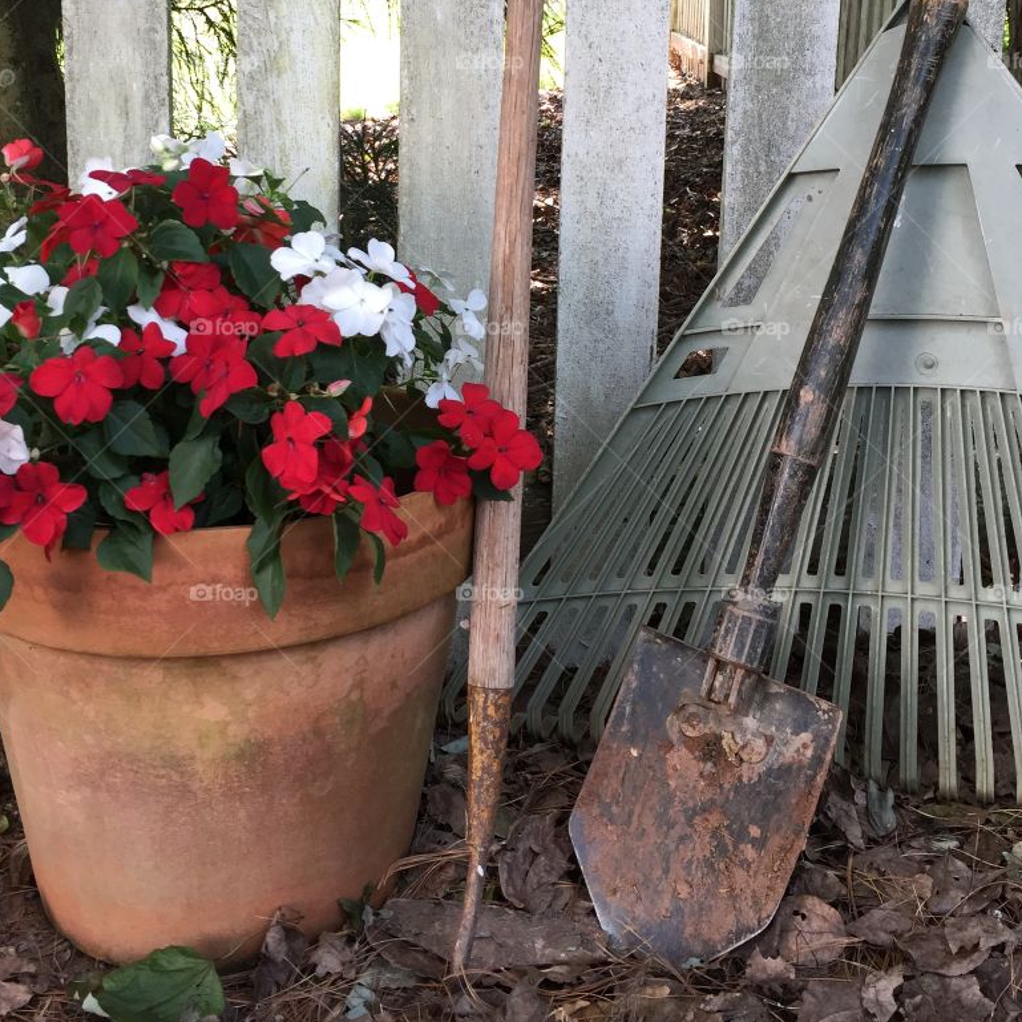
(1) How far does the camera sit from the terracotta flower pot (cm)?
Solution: 113
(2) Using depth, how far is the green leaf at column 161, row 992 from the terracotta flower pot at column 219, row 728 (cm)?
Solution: 16
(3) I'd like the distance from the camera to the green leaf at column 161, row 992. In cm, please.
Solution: 112
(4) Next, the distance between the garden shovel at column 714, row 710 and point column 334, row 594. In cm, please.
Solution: 26
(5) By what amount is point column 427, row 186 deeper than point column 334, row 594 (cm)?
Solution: 31
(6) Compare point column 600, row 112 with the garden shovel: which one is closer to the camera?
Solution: garden shovel
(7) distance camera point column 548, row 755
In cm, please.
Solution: 135
